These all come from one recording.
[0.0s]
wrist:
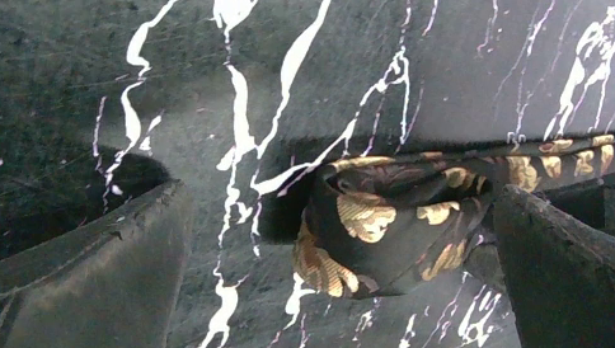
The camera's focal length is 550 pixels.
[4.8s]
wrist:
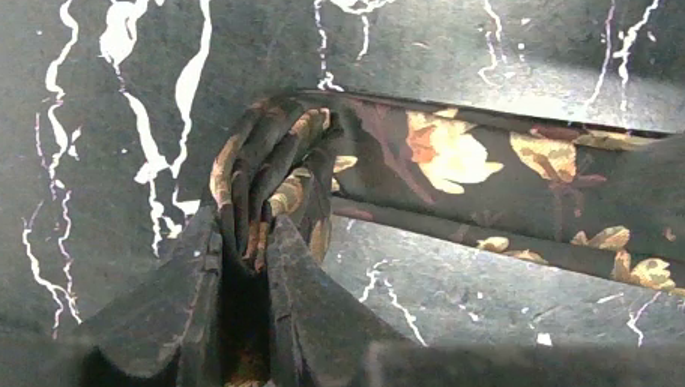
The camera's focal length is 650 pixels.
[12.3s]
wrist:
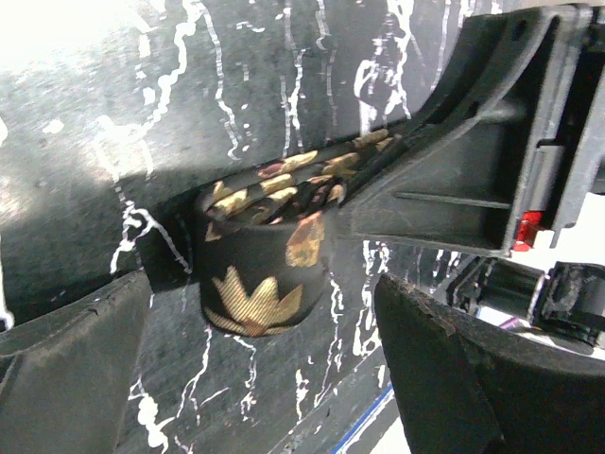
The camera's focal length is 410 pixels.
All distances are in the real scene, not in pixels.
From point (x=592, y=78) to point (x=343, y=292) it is 6.5 inches.
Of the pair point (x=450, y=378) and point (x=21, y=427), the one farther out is point (x=450, y=378).
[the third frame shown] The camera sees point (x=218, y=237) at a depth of 5.2 inches.
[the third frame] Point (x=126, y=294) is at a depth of 4.6 inches.
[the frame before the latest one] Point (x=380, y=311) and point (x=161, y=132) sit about 3.9 inches from each other.
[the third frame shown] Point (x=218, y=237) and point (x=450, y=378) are 3.1 inches apart.
